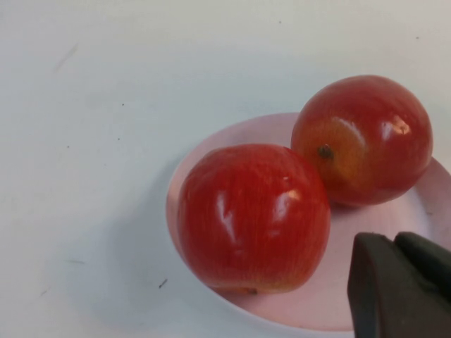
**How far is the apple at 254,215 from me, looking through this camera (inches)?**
Roughly 8 in

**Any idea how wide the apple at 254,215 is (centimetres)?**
Roughly 8 cm

